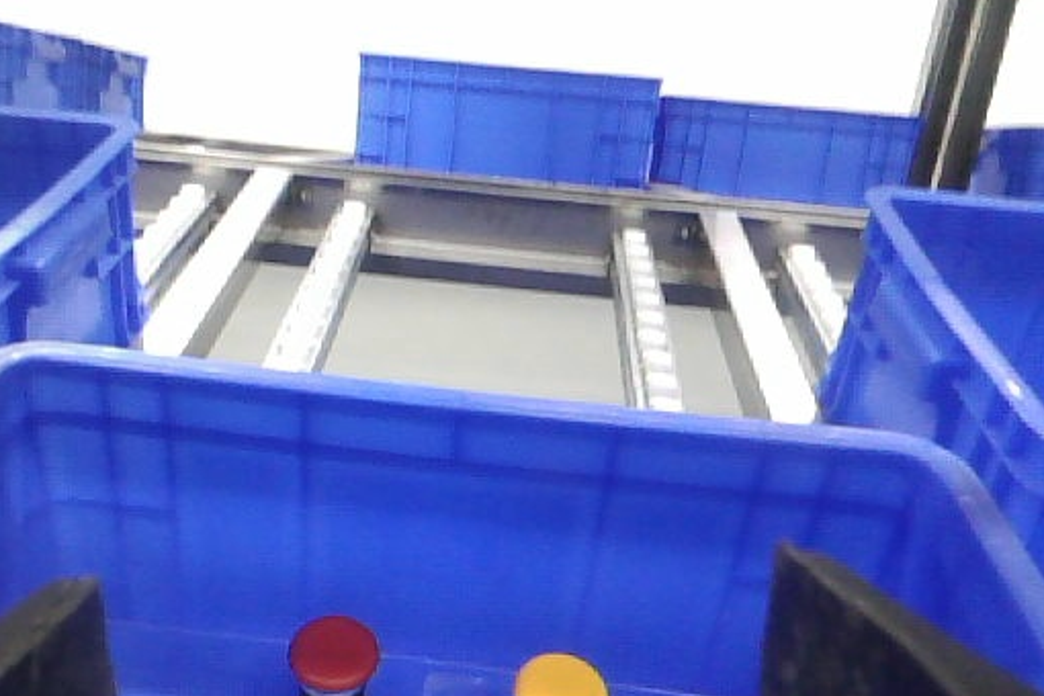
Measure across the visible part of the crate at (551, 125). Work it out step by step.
Physical span ≈ 39.4 cm
Edges: (358, 109), (652, 135)
Span in the image = √((652 - 358)² + (135 - 109)²) = 295 px
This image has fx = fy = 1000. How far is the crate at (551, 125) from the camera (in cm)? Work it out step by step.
Distance = focal length × physical span / span in the image = 1000 × 39.4 / 295 = 133.6 cm
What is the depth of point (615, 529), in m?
0.459
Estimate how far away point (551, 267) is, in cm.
104.5
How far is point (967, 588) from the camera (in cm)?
38.0
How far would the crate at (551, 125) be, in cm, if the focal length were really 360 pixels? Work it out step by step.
Distance = focal length × physical span / span in the image = 360 × 39.4 / 295 = 48.1 cm
